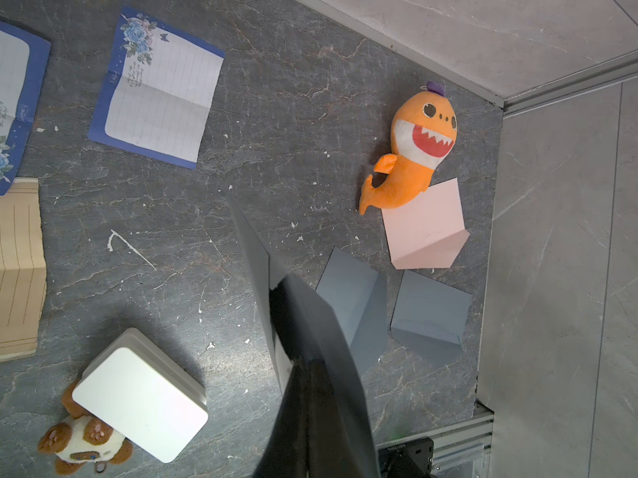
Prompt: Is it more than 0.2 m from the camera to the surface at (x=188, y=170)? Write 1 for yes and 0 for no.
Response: 1

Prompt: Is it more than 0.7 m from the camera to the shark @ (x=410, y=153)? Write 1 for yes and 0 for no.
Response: 0

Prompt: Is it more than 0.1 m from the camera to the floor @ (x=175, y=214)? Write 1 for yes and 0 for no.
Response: 1

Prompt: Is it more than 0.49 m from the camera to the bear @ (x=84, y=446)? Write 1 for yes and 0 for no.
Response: 0

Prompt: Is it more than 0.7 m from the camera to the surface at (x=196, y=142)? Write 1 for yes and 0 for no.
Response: 0

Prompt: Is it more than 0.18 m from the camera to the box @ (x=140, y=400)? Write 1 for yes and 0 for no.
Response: 1

